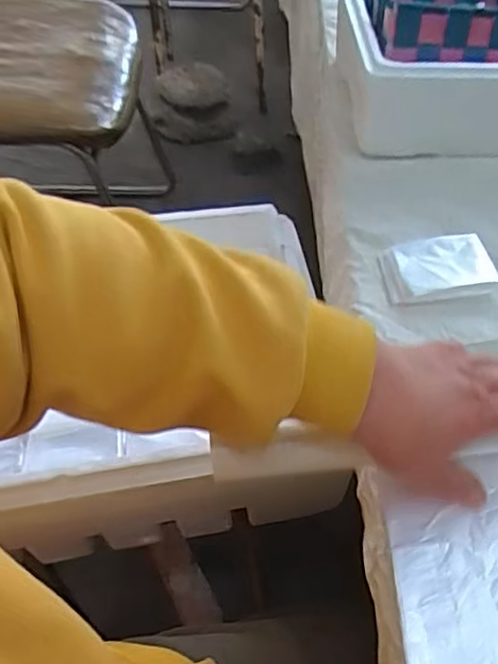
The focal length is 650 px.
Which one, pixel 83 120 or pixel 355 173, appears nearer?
pixel 355 173

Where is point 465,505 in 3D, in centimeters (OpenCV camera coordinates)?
(14.6, 11.7, 40.7)

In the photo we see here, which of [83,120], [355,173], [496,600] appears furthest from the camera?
[83,120]

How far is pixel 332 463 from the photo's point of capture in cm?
42.0

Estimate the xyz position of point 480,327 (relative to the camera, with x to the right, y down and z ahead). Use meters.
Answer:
(0.193, -0.003, 0.526)

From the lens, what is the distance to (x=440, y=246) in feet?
1.890

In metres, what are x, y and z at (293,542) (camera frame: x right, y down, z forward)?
(0.068, 0.326, 0.962)

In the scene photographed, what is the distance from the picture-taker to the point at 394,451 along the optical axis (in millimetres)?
393

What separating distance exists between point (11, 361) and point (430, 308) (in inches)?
13.50

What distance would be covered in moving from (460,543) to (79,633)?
24.5cm

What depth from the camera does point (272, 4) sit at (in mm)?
2039

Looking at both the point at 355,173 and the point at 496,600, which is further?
the point at 355,173

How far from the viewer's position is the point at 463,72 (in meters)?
0.632

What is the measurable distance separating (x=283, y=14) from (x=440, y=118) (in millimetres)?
1492

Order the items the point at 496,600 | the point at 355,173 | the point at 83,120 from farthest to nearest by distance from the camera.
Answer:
the point at 83,120, the point at 355,173, the point at 496,600

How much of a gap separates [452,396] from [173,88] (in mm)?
1422

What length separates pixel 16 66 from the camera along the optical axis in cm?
118.4

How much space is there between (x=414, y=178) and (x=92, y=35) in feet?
2.507

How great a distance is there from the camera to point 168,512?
0.574 meters

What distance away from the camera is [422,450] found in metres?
0.391

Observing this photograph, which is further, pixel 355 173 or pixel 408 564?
pixel 355 173

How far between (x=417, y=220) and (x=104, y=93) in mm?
692

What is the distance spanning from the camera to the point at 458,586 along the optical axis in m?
0.371
